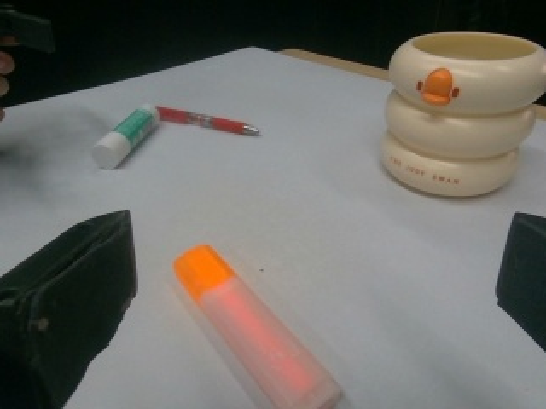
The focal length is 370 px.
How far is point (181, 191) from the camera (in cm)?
30.2
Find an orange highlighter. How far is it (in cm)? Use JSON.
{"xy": [297, 384], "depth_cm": 15.4}
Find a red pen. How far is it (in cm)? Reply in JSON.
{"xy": [173, 115], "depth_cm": 41.3}
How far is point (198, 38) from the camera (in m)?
1.161
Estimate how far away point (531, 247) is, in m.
0.079
